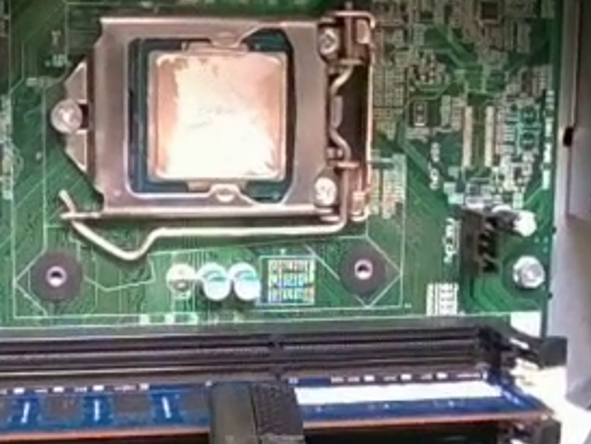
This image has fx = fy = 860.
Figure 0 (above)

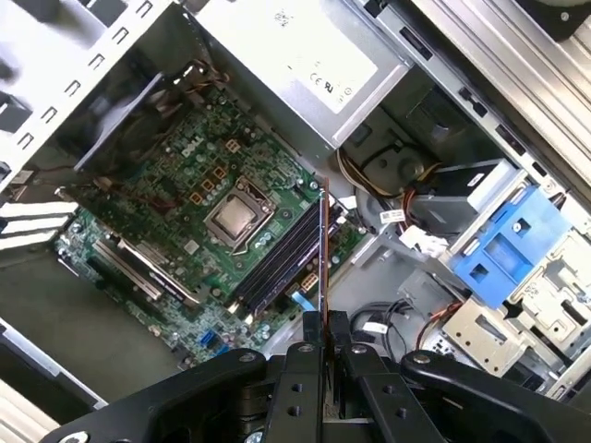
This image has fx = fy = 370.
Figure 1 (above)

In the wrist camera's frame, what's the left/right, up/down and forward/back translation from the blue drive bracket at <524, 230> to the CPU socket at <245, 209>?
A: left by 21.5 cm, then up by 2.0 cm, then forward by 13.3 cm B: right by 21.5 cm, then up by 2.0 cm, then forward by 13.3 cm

A

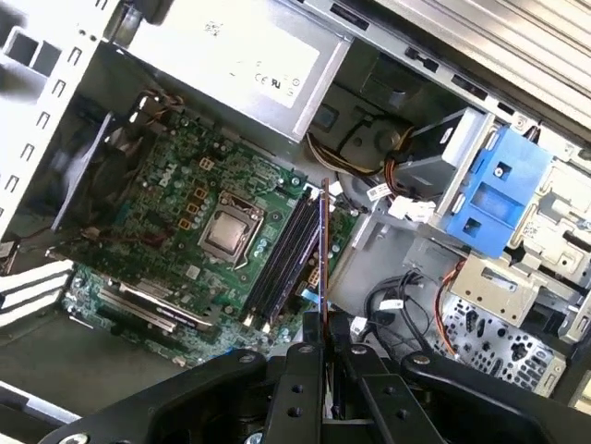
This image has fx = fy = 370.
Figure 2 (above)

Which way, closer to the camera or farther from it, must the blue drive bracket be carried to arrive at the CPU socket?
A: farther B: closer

A

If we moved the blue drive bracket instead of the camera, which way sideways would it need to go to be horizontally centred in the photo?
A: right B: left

B

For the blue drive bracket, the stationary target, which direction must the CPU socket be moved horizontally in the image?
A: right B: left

A

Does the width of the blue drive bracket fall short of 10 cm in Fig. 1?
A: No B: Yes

B

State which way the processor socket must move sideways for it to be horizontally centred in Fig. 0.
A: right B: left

A

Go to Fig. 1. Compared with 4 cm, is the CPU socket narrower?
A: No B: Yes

A

